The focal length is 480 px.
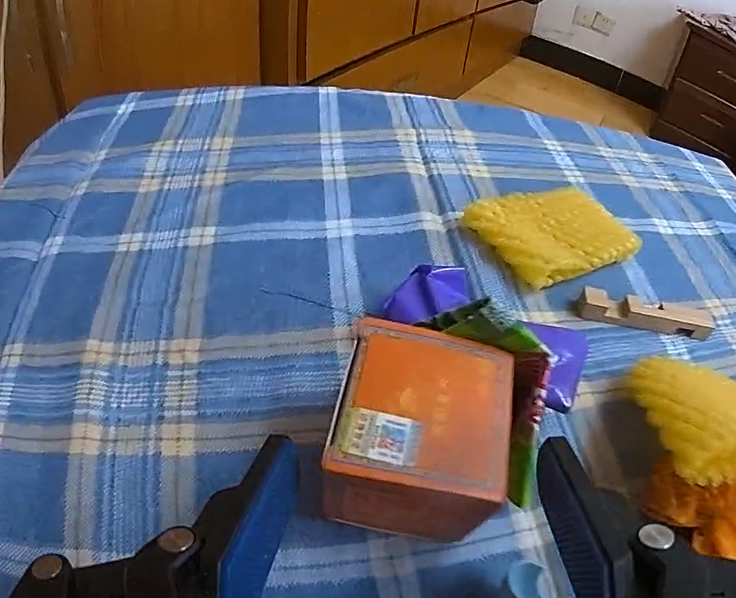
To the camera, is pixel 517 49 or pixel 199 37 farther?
pixel 517 49

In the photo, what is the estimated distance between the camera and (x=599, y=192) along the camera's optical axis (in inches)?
10.76

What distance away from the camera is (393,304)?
6.68 inches

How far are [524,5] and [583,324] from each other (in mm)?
1895

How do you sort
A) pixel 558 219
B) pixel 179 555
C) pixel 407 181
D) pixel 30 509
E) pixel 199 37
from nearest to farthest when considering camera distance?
pixel 179 555 → pixel 30 509 → pixel 558 219 → pixel 407 181 → pixel 199 37

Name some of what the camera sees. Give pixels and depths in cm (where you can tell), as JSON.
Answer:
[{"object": "purple wrapper", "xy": [567, 363], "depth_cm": 16.2}, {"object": "yellow foam net", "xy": [735, 430]}, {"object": "green wrapper", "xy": [493, 328], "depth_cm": 12.4}, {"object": "wooden clip", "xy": [645, 316], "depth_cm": 19.5}, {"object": "orange box", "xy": [422, 430], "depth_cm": 10.9}]

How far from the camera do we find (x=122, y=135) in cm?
28.1

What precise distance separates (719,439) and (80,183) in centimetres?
32.7

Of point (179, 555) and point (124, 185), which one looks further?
point (124, 185)

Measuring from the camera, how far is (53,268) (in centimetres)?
20.0

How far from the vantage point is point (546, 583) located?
0.413 feet

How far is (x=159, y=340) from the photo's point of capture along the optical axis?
0.18 m

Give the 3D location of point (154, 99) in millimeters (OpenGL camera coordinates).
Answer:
(-164, 150, -317)

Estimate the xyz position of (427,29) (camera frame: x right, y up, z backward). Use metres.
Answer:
(0.130, 0.672, -1.057)

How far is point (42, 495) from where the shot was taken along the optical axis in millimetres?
132

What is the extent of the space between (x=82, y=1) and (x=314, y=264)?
593 mm

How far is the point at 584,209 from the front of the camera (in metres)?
0.23

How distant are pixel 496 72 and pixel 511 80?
0.08m
